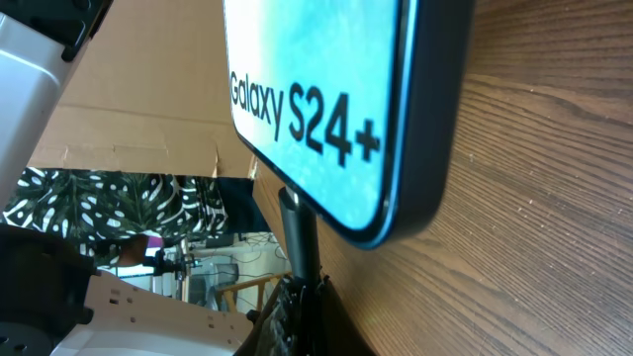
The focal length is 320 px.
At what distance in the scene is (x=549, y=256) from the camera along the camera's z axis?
238 millimetres

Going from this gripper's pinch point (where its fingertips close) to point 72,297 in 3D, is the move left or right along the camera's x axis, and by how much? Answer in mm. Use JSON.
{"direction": "left", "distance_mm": 194}

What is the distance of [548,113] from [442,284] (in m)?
0.18

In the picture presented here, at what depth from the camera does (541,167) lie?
24.6cm

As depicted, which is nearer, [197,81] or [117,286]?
[117,286]

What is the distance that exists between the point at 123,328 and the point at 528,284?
1.112 feet

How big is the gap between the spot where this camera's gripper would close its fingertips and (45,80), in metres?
0.18

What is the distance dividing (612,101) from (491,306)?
181mm

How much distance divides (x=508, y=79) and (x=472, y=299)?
19.8cm

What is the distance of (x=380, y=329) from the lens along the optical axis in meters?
0.41

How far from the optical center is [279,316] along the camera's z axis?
0.07 metres

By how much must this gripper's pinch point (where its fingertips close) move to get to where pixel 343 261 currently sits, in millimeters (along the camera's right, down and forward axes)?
(46, 95, 394)

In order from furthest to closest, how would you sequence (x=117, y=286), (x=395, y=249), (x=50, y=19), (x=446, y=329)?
(x=395, y=249) → (x=446, y=329) → (x=117, y=286) → (x=50, y=19)

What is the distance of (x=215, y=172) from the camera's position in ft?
2.85

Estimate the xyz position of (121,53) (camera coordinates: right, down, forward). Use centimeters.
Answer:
(-42.1, -26.7, 69.6)

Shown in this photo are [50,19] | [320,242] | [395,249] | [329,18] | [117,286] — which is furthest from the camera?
[320,242]

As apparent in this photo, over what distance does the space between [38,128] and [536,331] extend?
36.5 centimetres

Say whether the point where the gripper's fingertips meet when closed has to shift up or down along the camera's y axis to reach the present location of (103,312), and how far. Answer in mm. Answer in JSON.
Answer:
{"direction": "down", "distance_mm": 80}

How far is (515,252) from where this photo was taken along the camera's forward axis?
26.0cm

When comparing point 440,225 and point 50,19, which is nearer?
point 50,19

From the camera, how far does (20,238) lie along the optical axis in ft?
0.85

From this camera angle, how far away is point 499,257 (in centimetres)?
27.1

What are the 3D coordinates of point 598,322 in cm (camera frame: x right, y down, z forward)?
(18.9, 9.7, 21.1)

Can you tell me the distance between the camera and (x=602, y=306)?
209mm

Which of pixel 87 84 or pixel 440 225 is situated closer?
pixel 440 225

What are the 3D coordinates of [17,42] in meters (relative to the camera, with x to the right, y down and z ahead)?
(-0.142, -0.064, 0.152)

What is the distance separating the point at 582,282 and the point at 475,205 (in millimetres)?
95
